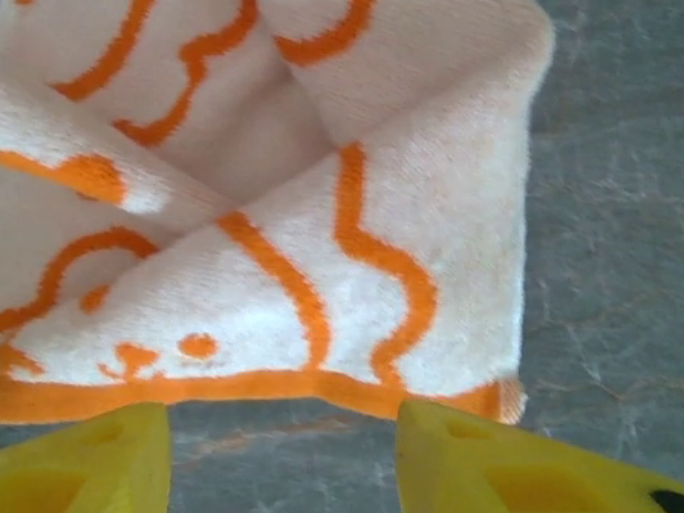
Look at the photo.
If we drive the gripper forward 0.2 m, do the fingertips go past the point where they'd be even with the towel @ 234,117?
a: No b: Yes
-> b
Considering only horizontal position, should the towel @ 234,117 be moved right or left to be centred in the frame?
a: left b: right
-> b
